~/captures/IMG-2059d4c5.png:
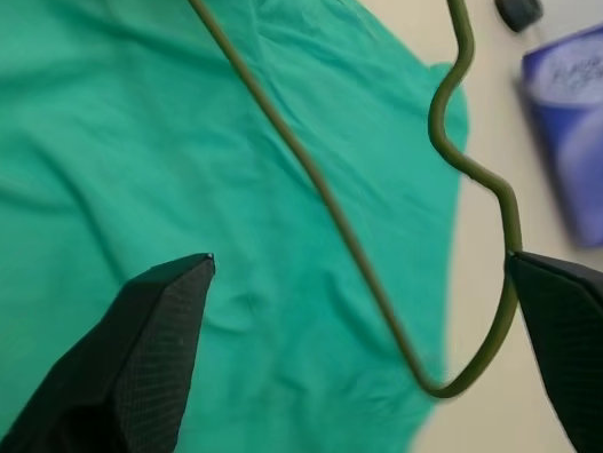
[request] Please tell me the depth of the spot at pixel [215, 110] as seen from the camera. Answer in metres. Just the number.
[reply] 0.24
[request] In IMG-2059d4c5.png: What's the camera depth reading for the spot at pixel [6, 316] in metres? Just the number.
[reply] 0.16
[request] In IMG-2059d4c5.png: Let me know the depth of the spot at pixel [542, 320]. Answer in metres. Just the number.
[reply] 0.09
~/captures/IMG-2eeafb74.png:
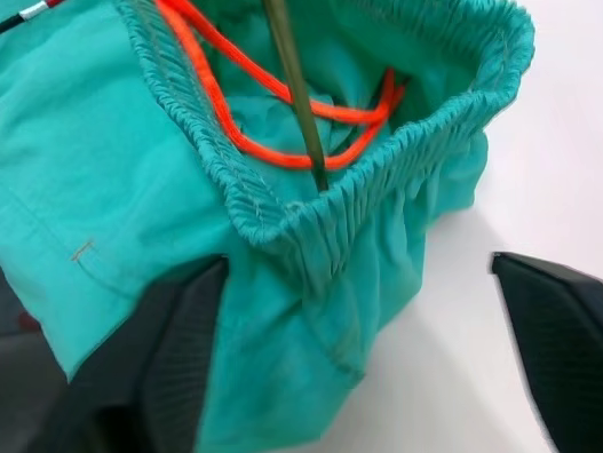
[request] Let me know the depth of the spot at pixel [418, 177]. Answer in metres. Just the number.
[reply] 0.11
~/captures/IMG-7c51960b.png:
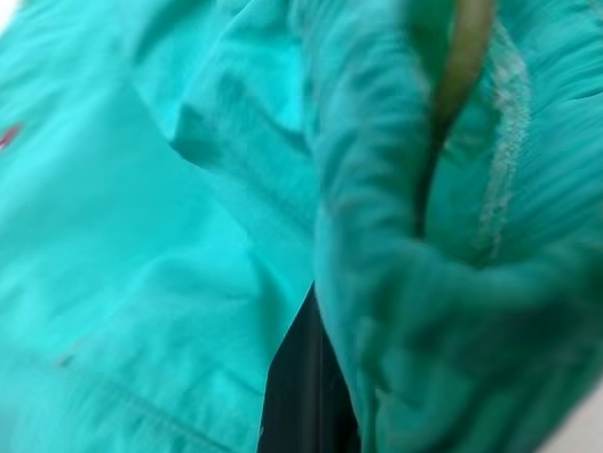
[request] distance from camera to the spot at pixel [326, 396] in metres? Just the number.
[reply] 0.06
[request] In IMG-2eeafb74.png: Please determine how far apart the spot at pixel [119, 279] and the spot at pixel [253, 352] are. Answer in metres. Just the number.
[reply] 0.05
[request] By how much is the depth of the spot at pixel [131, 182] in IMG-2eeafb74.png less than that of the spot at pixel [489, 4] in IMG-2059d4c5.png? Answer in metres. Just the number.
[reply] 0.43
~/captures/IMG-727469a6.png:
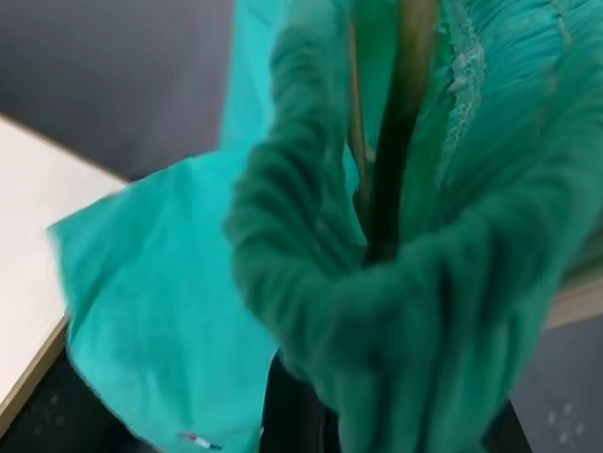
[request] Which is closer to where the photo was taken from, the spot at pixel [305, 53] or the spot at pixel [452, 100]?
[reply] spot at pixel [305, 53]
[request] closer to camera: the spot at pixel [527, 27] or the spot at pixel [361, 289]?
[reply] spot at pixel [361, 289]
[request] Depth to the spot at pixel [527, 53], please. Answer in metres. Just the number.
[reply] 0.09
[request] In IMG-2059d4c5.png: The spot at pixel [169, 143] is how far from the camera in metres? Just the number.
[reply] 0.22
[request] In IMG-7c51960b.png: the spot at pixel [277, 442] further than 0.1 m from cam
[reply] No.
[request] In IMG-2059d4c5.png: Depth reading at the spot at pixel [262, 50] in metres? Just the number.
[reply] 0.27
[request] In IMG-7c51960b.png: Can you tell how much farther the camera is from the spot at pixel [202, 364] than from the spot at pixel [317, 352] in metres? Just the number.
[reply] 0.04
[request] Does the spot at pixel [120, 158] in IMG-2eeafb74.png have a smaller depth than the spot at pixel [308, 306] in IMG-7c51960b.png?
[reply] No.
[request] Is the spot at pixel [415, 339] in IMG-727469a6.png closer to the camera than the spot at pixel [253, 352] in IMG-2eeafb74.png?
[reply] Yes.
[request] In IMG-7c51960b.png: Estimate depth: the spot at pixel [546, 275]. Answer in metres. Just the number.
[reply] 0.09
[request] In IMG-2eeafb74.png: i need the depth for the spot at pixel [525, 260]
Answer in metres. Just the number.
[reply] 0.09
